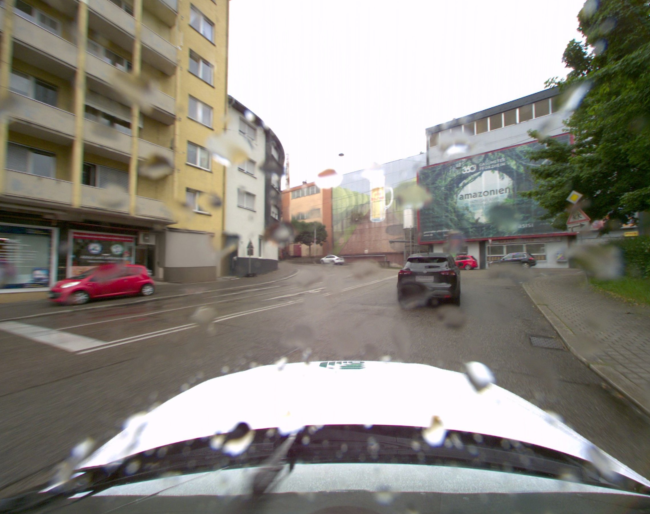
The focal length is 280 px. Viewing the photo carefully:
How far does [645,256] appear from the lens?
902cm

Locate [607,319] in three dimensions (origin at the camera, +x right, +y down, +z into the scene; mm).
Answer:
(5923, 1289, 5502)

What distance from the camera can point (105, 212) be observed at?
13170 mm

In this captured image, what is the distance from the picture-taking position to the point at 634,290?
736 centimetres

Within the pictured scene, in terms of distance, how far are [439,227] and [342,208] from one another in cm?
2437

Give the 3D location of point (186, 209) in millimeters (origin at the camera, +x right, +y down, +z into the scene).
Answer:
(-8649, -2943, 17815)

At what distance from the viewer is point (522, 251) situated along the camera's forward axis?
27156 mm

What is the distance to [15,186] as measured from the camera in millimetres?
10889

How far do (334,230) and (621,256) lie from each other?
47.1m

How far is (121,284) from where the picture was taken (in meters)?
12.2

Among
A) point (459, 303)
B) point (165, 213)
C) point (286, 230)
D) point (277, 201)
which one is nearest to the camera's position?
point (459, 303)

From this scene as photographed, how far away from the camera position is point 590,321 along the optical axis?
18.0 feet

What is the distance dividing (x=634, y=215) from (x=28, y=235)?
26575mm

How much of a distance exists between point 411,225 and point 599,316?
37.4m

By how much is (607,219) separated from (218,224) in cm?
2258

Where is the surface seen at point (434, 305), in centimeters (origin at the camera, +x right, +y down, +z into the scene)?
(313, 137, 772)

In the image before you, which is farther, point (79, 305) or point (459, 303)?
point (79, 305)

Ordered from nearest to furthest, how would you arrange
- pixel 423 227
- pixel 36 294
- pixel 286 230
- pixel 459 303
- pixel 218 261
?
1. pixel 459 303
2. pixel 36 294
3. pixel 218 261
4. pixel 423 227
5. pixel 286 230

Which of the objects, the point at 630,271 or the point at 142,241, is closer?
the point at 630,271

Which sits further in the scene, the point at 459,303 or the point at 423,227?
the point at 423,227

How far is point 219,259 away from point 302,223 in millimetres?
31380

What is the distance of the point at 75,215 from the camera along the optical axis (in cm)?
1319

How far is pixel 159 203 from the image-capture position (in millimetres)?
15153
